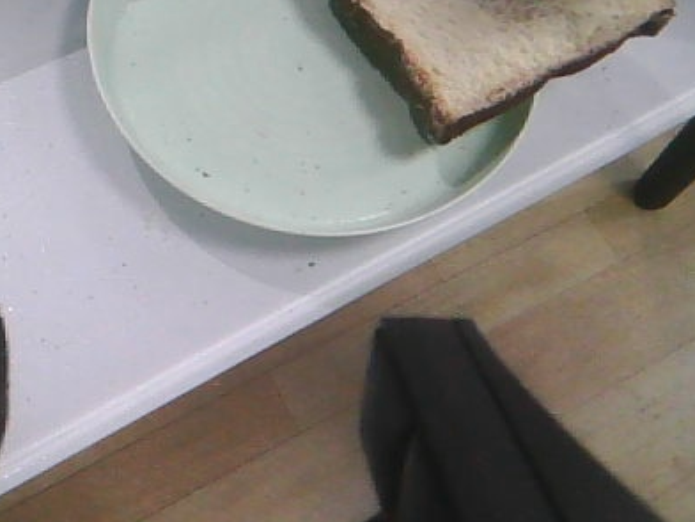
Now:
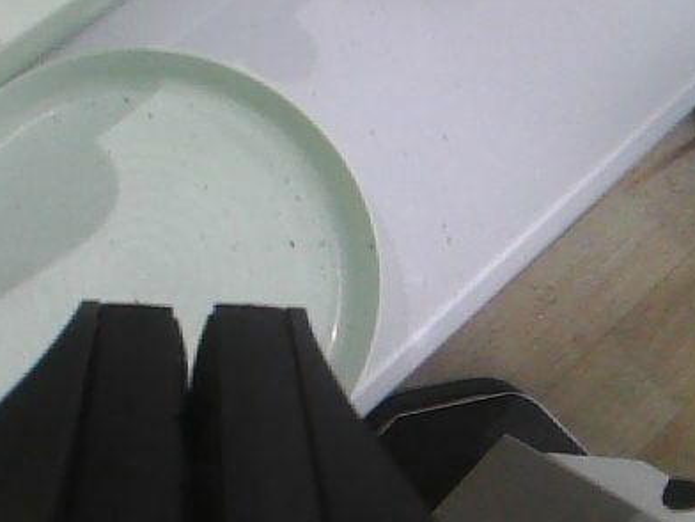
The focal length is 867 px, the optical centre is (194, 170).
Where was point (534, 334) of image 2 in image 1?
[634, 444]
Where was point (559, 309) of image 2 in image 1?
[664, 425]
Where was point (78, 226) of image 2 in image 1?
[260, 1]
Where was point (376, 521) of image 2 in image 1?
on the gripper
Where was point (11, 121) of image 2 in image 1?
out of view
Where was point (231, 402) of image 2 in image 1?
on the gripper
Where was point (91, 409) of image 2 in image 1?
on the gripper
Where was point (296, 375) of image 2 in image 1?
on the gripper
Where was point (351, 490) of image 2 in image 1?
on the gripper
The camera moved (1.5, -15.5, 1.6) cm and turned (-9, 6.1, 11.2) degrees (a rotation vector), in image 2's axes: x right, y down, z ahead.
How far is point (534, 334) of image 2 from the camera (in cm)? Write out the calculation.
Match in image 1: (634, 444)
Lens distortion: small
Without the rotation = (634, 444) rotated by (9, -6.1, -11.2) degrees = (542, 217)
Disparity in y = 217 - 334 = -117 px
Pixels from centre = 217 - 170 = 47 px
Depth = (focal length * move down - pixels from centre * move ahead) / disparity = (867 * (-15.5) - 47 * 1.6) / (-117) = (-13438.5 - 75.2) / (-117) = -13513.7 / (-117) = 115.5 cm
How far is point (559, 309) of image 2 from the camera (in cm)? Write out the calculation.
Match in image 1: (664, 425)
Lens distortion: small
Without the rotation = (664, 425) rotated by (9, -6.1, -11.2) degrees = (566, 195)
Disparity in y = 195 - 309 = -114 px
Pixels from centre = 195 - 170 = 25 px
Depth = (focal length * move down - pixels from centre * move ahead) / disparity = (867 * (-15.5) - 25 * 1.6) / (-114) = (-13438.5 - 40) / (-114) = -13478.5 / (-114) = 118.2 cm
